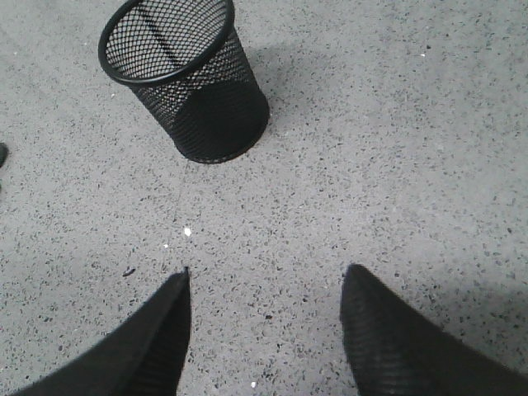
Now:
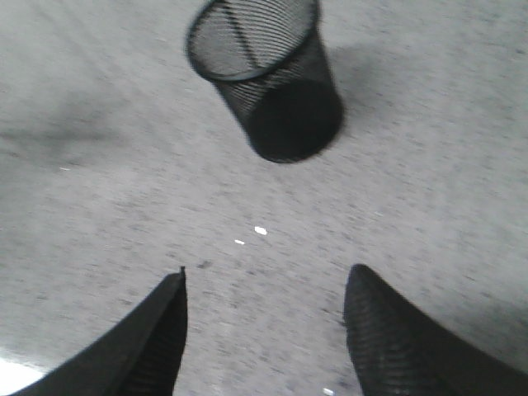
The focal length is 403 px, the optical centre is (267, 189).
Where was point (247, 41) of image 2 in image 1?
[166, 43]
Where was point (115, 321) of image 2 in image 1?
[35, 340]
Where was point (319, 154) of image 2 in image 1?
[246, 153]
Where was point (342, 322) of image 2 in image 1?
[268, 319]
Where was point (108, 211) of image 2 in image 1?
[27, 224]
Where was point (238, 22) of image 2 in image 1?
[155, 25]
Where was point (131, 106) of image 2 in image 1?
[53, 113]
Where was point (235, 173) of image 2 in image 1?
[162, 177]
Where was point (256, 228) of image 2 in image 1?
[182, 230]
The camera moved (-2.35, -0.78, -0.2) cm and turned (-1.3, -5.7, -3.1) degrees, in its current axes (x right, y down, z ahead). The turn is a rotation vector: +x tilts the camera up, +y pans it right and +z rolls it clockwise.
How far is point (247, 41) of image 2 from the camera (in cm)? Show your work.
Same point in image 1: (166, 43)
Lens distortion: small
With the camera's turn undone = (166, 43) rotated by (1.3, 5.7, 3.1) degrees = (215, 31)
Disparity in x = 215 − 247 = -32 px
Pixels from centre = 215 − 267 = -52 px
Depth = (focal length × move right − pixels from centre × move ahead) ÷ disparity = (403 × (-2.35) − (-52) × (-0.2)) ÷ (-32) = (-947.05 − 10.4) ÷ (-32) = -957.45 ÷ (-32) = 29.9 cm
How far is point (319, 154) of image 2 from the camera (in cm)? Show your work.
Same point in image 1: (246, 153)
Lens distortion: small
With the camera's turn undone = (246, 153) rotated by (1.3, 5.7, 3.1) degrees = (288, 144)
Disparity in x = 288 − 319 = -31 px
Pixels from centre = 288 − 267 = 21 px
Depth = (focal length × move right − pixels from centre × move ahead) ÷ disparity = (403 × (-2.35) − 21 × (-0.2)) ÷ (-31) = (-947.05 − (-4.2)) ÷ (-31) = -942.85 ÷ (-31) = 30.4 cm
